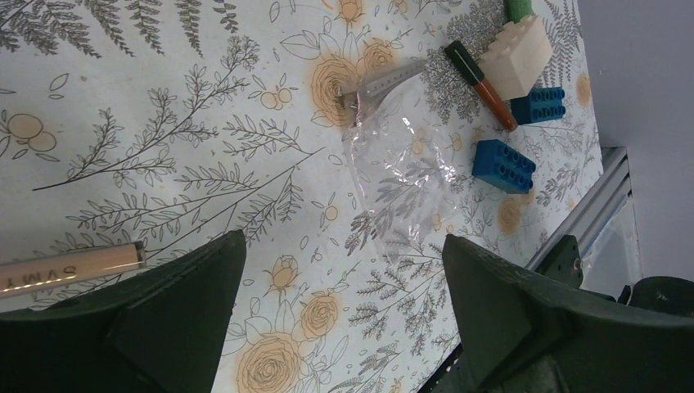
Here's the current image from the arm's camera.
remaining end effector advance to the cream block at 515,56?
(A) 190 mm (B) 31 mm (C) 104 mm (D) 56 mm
A
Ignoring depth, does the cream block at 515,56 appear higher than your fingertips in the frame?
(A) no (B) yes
B
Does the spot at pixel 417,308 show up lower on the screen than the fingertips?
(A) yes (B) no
A
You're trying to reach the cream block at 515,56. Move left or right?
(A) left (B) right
B
